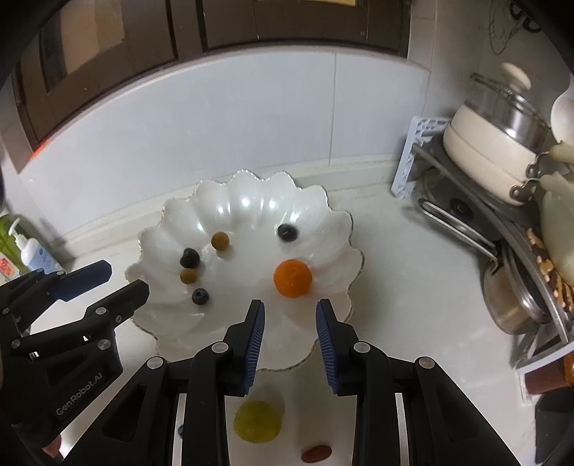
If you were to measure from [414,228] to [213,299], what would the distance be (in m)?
0.339

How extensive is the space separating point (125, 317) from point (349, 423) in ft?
0.776

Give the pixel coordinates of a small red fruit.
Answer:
(316, 453)

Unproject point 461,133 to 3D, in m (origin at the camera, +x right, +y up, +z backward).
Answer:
(0.232, 0.152, -0.202)

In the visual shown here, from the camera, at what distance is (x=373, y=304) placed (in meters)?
0.265

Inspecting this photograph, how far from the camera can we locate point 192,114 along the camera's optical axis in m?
0.239

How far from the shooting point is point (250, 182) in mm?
325

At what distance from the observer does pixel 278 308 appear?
0.855ft

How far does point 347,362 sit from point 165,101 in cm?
32.8

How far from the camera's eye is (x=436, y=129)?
26.5 centimetres

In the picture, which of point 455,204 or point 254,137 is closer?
point 254,137

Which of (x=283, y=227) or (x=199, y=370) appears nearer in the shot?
(x=199, y=370)

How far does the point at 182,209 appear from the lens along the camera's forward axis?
0.303 metres

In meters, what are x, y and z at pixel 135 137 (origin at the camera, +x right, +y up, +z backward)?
(-0.223, 0.156, -0.231)

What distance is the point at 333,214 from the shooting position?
0.277m

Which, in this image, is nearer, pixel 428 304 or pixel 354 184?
pixel 428 304

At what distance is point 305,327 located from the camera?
0.225 meters

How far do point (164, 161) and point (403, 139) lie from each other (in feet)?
1.385
